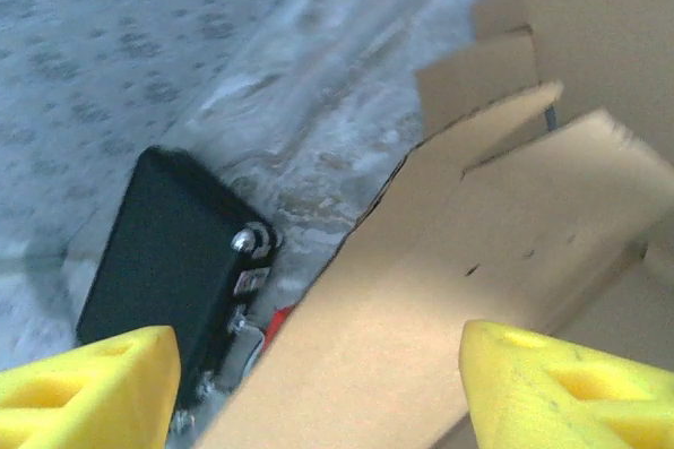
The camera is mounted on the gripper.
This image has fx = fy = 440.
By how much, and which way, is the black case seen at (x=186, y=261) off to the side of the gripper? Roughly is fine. 14 centimeters left or so.
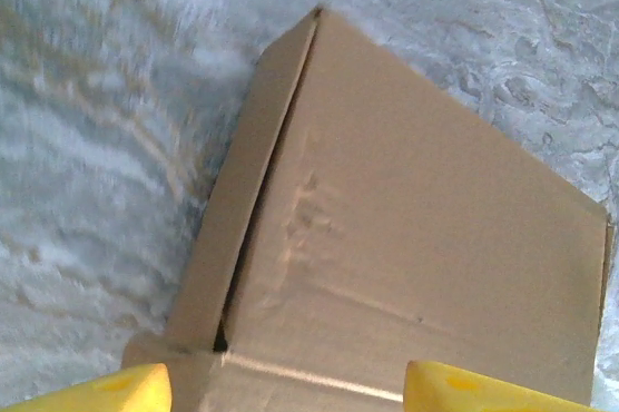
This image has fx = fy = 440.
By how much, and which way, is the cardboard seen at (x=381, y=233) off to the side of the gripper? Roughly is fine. 5 centimeters right or so.
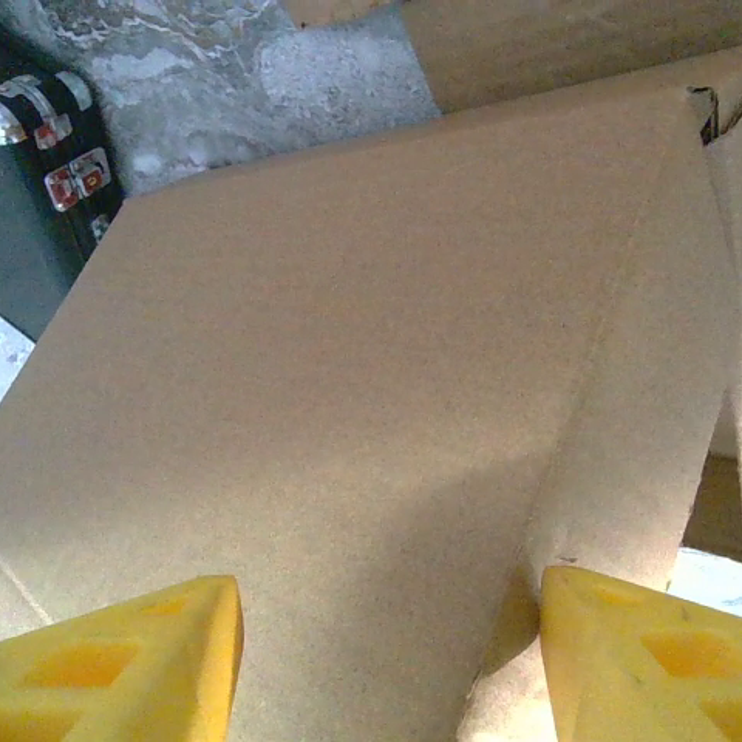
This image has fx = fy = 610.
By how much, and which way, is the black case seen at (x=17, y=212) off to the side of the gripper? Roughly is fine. 22 centimeters left or so.
